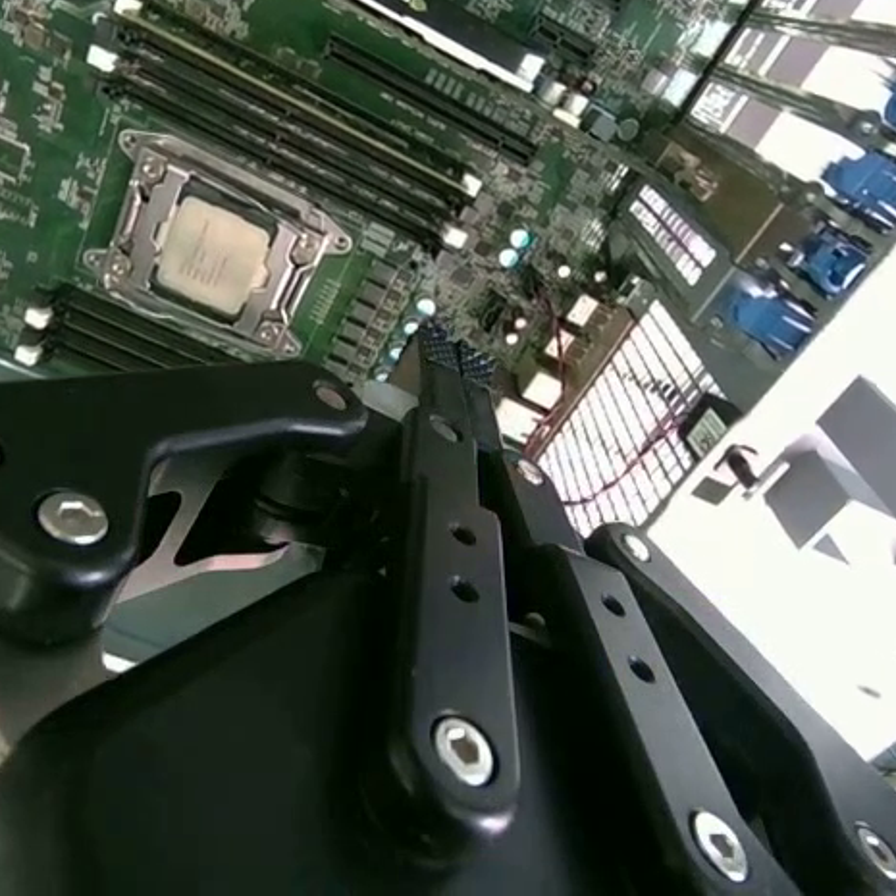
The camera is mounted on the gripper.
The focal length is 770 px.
Test: the cpu width greater than 4 inches?
No.
